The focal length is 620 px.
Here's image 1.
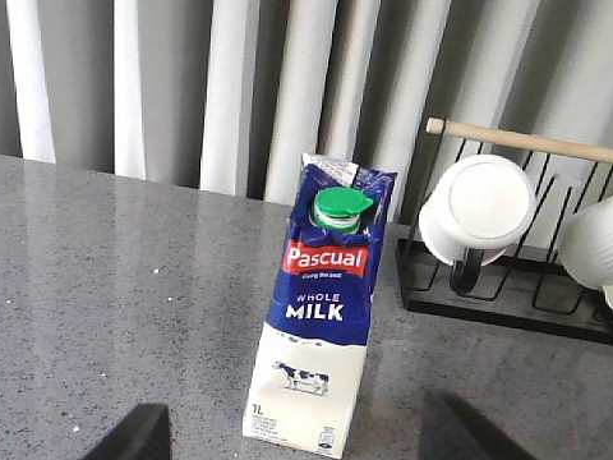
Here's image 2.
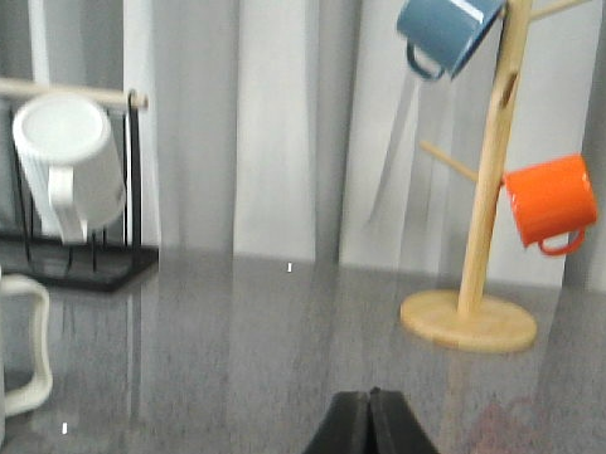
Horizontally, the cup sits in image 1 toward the right.
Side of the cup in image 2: left.
